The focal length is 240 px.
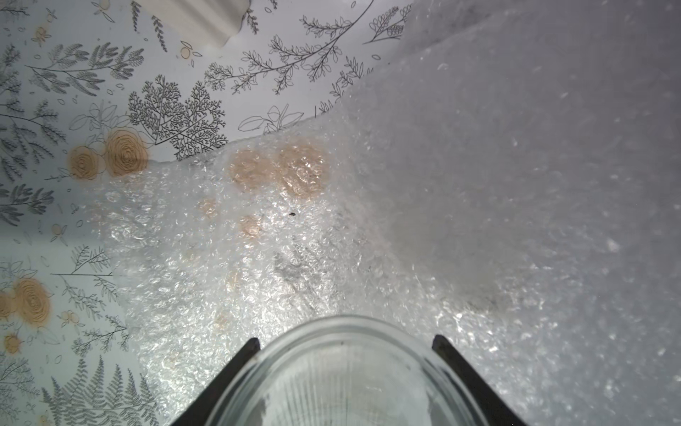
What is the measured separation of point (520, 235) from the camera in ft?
0.501

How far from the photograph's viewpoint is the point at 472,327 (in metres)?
0.163

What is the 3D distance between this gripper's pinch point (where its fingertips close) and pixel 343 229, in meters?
0.086

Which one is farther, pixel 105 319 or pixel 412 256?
pixel 105 319

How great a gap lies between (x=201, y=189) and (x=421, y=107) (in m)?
0.169

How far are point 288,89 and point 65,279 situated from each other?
0.849ft

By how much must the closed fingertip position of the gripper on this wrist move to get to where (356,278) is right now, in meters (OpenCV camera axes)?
(0.009, -0.008, 0.078)

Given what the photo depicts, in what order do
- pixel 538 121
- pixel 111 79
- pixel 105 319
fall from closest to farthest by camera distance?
pixel 538 121 → pixel 111 79 → pixel 105 319

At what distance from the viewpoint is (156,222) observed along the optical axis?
7.64 inches

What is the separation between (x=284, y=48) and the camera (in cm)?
16.3

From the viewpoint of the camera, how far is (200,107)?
0.177 metres

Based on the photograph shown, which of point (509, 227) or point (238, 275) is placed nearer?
point (509, 227)

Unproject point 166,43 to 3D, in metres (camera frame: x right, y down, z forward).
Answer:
(-0.131, -0.117, 0.175)

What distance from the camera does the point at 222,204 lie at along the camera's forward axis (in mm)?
183

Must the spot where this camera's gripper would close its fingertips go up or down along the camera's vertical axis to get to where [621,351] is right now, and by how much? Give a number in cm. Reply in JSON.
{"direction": "down", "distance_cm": 3.0}

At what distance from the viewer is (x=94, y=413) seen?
0.753 feet

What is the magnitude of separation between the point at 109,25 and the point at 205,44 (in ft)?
0.264

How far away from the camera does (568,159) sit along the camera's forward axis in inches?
5.68

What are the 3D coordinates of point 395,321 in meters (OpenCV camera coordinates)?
(0.037, 0.071, 0.171)

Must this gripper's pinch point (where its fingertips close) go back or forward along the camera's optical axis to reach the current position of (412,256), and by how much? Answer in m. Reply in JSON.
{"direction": "forward", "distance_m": 0.070}

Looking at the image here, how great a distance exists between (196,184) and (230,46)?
0.097 metres

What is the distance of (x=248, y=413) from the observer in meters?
0.066

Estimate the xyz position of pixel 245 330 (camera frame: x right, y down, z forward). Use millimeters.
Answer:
(-80, 88, 193)

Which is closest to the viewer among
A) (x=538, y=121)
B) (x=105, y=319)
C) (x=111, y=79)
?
(x=538, y=121)

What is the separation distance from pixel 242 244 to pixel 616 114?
253 mm

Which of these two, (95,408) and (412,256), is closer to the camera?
(412,256)

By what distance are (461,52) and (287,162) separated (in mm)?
129
